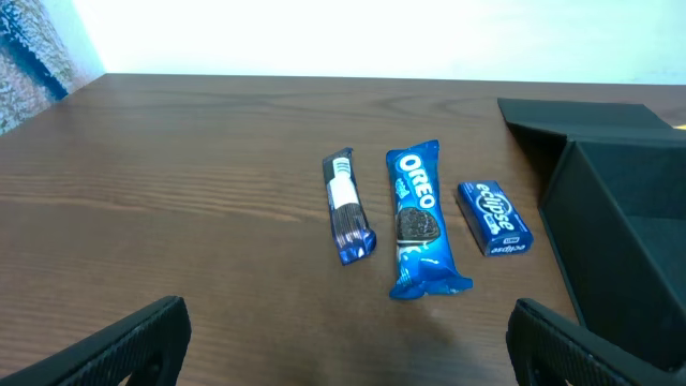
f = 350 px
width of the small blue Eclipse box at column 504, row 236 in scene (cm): 4.0
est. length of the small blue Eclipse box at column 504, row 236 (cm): 7.6
